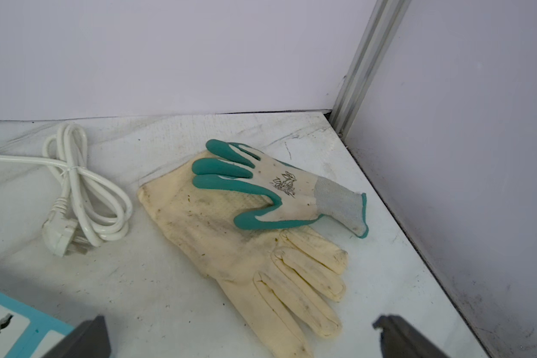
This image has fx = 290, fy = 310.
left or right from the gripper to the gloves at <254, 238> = right
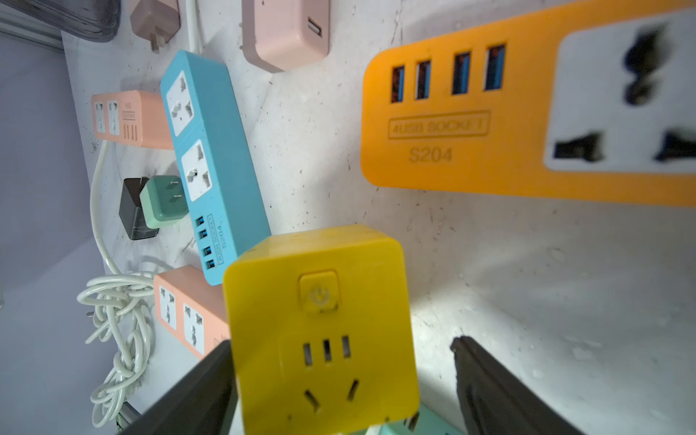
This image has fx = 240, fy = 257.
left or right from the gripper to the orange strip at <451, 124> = right
